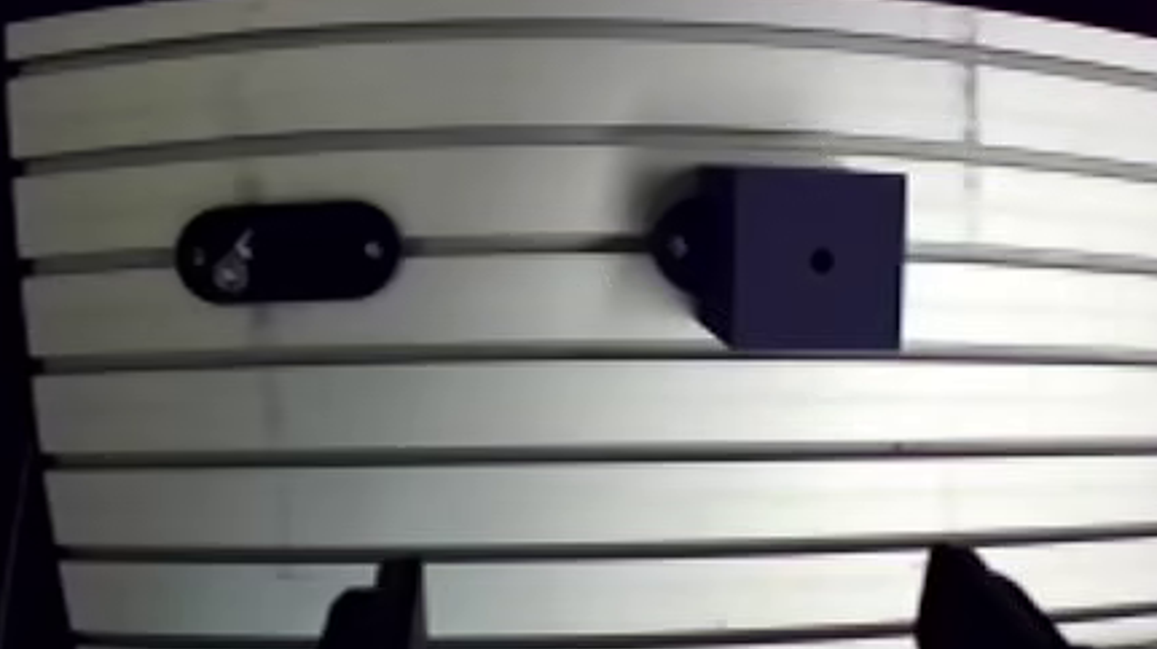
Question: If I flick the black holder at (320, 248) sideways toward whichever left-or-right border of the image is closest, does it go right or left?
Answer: left

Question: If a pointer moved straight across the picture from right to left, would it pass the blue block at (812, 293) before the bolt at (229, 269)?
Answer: yes

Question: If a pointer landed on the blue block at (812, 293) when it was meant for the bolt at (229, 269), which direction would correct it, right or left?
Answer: left

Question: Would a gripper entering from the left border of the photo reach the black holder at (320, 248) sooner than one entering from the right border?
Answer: yes

